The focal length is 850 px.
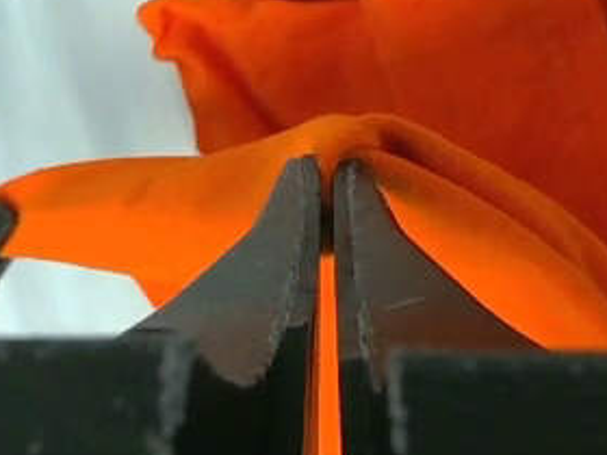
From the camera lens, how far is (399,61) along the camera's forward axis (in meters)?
0.249

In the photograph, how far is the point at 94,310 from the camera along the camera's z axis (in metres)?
0.509

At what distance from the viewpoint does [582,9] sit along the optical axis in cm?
20.8

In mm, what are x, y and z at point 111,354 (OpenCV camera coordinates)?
(-9, 6, 39)

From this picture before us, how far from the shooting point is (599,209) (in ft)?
0.726

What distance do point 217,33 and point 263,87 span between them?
0.029 m

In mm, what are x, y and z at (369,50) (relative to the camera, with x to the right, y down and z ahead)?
(21, -57, 269)

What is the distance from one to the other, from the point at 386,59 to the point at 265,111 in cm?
7.1

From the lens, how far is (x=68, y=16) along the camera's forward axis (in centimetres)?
39.9

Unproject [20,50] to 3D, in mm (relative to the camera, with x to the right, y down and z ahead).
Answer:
(-150, -94, 446)

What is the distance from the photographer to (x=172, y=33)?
33.1 centimetres

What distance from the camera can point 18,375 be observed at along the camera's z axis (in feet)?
0.127

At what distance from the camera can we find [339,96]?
28.6 cm

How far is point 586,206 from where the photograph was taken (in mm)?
223
